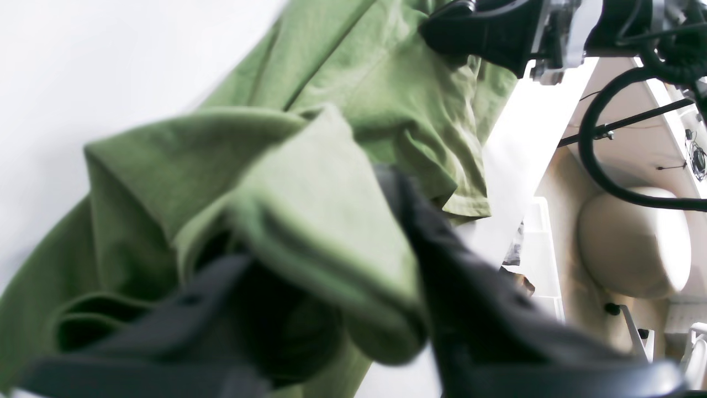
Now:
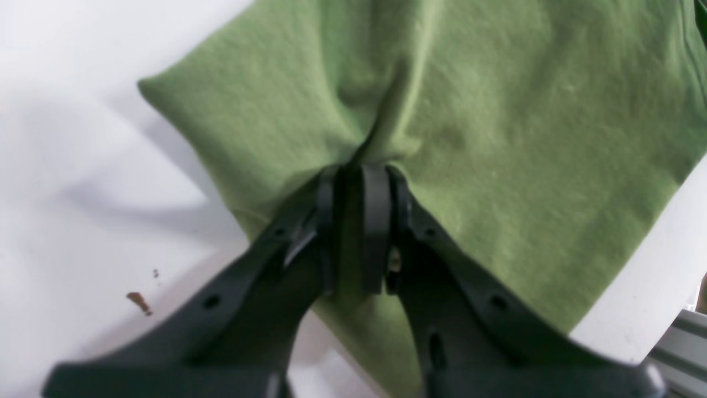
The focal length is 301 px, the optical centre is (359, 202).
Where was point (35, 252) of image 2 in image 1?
out of view
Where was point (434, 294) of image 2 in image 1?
on the gripper
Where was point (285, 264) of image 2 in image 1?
on the gripper
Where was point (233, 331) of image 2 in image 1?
on the gripper
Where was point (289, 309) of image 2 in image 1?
on the gripper
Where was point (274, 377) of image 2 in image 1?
on the gripper
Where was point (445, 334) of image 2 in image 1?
on the gripper
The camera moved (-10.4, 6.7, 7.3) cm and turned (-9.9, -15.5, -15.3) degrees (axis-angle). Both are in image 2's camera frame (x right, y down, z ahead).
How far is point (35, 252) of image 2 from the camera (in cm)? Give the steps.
Same point in image 1: out of view, so can't triangulate
Depth ~ 9.9 cm
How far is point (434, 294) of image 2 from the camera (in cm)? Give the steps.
Same point in image 1: it moves with the camera, so can't triangulate
Depth ~ 7.7 cm
